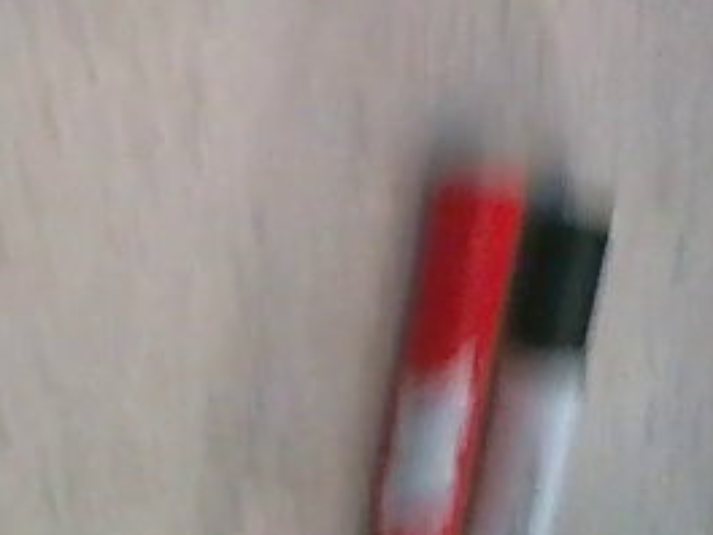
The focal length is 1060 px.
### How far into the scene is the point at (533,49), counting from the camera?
About 194 millimetres

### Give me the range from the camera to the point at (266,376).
About 183 millimetres

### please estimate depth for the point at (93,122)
About 155 millimetres

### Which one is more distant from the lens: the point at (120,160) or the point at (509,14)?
The point at (509,14)

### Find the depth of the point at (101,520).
About 174 millimetres

